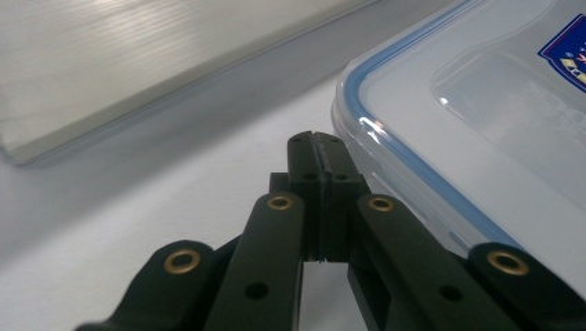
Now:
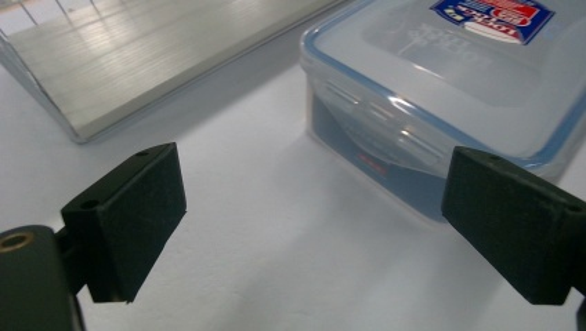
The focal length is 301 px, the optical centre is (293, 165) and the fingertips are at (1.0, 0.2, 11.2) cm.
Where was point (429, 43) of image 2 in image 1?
[544, 124]
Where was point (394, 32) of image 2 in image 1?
[486, 92]
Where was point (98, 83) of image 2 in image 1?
[55, 75]
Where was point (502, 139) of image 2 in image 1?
out of view
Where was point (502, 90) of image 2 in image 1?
out of view
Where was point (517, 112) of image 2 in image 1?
out of view
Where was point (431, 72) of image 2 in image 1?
[543, 180]
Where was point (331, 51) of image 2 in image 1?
[384, 112]
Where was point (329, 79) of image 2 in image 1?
[382, 168]
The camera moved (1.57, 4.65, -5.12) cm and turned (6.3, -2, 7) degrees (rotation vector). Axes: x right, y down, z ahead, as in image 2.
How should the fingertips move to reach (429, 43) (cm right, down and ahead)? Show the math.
In image 1: (544, 124)
Lens distortion: small
Without the rotation = (544, 124) rotated by (-6.3, 2, -7) degrees = (553, 125)
Parallax in x = 553 - 429 = 124 px
Pixels from centre = 553 - 293 = 260 px
Depth = (focal length × move right - pixels from centre × move ahead) / parallax = (301 × 1.57 - 260 × (-5.12)) / 124 = (472.57 - (-1331.2)) / 124 = 1803.77 / 124 = 14.5 cm
Right of the camera = (x - centre x) × depth / focal length = (429 - 293) × 14.5 / 301 = 6.6 cm
Down from the camera = (y - centre y) × depth / focal length = (43 - 165) × 14.5 / 301 = -5.9 cm
From the fingertips = (right, down, depth) - fingertips = (6.6, -5.9, 14.5) - (1.0, 0.2, 11.2) = (5.6, -6.1, 3.3) cm
Is that point where the fingertips would close? no
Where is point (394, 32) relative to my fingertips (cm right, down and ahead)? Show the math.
In image 1: (486, 92)
Lens distortion: small
Without the rotation = (486, 92) rotated by (-6.3, 2, -7) degrees = (488, 102)
Parallax in x = 488 - 394 = 94 px
Pixels from centre = 488 - 293 = 195 px
Depth = (focal length × move right - pixels from centre × move ahead) / parallax = (301 × 1.57 - 195 × (-5.12)) / 94 = (472.57 - (-998.4)) / 94 = 1470.97 / 94 = 15.6 cm
Right of the camera = (x - centre x) × depth / focal length = (394 - 293) × 15.6 / 301 = 5.2 cm
Down from the camera = (y - centre y) × depth / focal length = (32 - 165) × 15.6 / 301 = -6.9 cm
From the fingertips = (right, down, depth) - fingertips = (5.2, -6.9, 15.6) - (1.0, 0.2, 11.2) = (4.2, -7.1, 4.4) cm
Is that point where the fingertips would close? no
